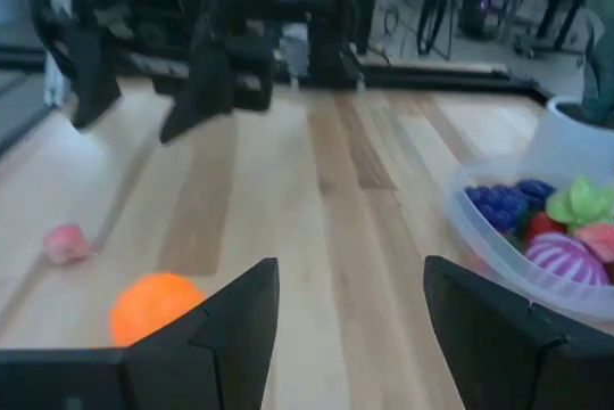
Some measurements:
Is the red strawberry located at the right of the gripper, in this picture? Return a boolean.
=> True
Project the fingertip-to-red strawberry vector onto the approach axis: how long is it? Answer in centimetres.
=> The red strawberry is 17.7 centimetres ahead.
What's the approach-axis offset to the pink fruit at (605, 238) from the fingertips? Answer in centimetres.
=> 13.4 centimetres.
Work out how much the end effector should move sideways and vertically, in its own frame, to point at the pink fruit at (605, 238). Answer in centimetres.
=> The gripper should go 18.8 centimetres right and 5.3 centimetres down.
